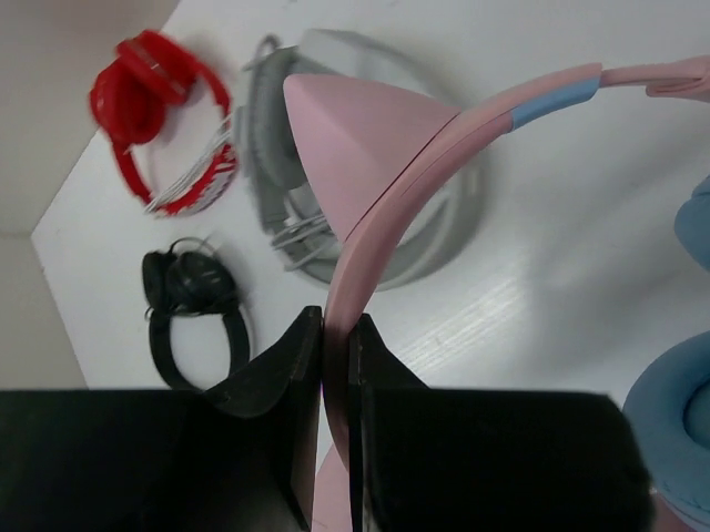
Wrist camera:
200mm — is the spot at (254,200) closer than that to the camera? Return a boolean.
false

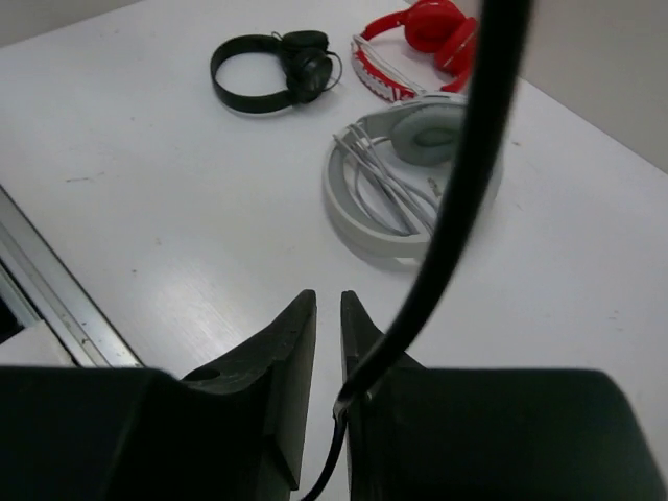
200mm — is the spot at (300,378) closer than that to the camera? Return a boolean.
true

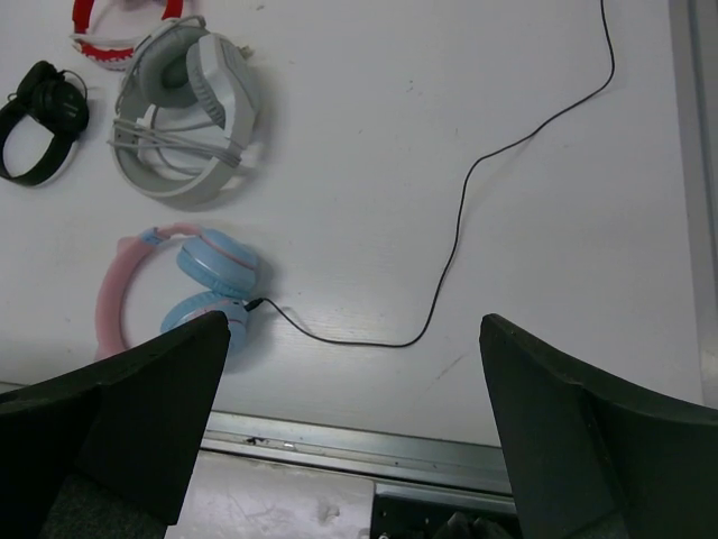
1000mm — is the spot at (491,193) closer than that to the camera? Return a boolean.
true

